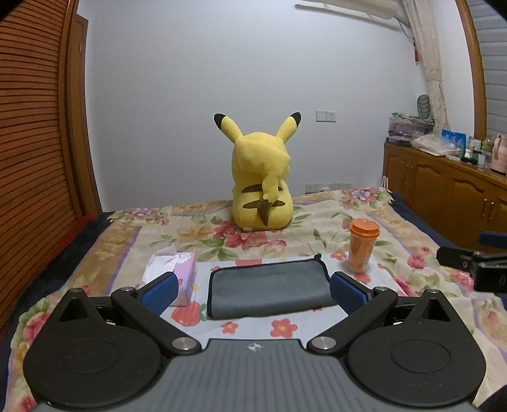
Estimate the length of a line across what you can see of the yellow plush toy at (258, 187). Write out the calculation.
True size ~ 36.1 cm
Opposite edges: (257, 132), (259, 230)
Size in the image = sqrt((259 - 257)**2 + (230 - 132)**2) = 98 px
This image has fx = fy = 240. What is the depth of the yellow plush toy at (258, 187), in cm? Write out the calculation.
Depth = focal length * true size / size in the image = 240 * 36.1 / 98 = 88.4 cm
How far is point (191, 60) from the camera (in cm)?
142.5
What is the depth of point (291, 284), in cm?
54.8
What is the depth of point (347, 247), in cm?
73.9
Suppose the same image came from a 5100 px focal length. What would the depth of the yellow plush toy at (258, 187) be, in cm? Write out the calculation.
Depth = focal length * true size / size in the image = 5100 * 36.1 / 98 = 1878.7 cm
